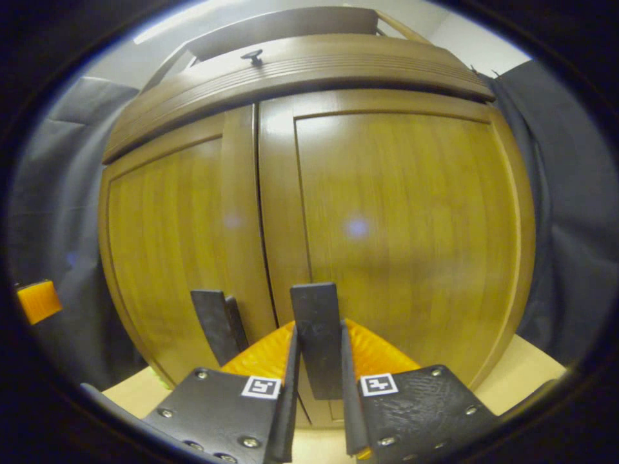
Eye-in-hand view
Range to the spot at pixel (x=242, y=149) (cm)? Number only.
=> 16.9
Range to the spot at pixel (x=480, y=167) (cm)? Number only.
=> 14.2
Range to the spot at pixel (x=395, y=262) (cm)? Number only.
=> 15.5
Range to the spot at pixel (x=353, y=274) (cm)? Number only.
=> 15.9
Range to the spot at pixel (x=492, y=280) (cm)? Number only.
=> 14.4
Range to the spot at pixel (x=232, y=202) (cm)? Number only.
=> 16.9
